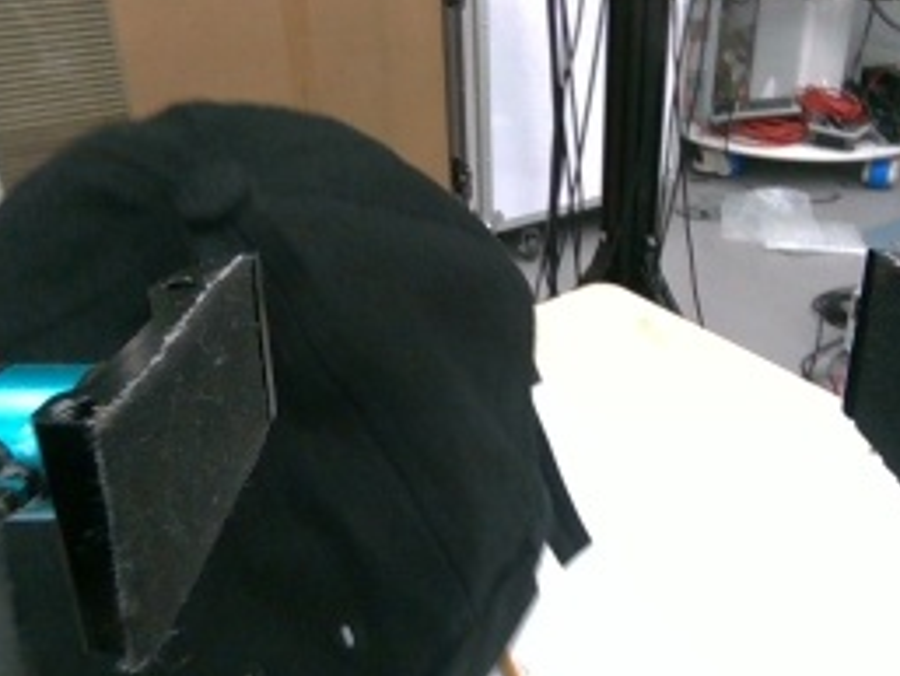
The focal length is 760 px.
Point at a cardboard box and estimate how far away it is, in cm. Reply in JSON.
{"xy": [281, 40], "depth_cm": 172.0}
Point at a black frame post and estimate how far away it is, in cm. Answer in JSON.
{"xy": [642, 57], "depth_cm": 134.7}
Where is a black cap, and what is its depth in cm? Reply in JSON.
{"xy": [334, 373], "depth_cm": 16.9}
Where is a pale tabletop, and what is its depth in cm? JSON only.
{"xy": [733, 439], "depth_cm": 47.2}
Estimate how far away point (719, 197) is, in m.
2.694
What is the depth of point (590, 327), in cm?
64.1
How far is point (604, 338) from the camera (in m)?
0.623
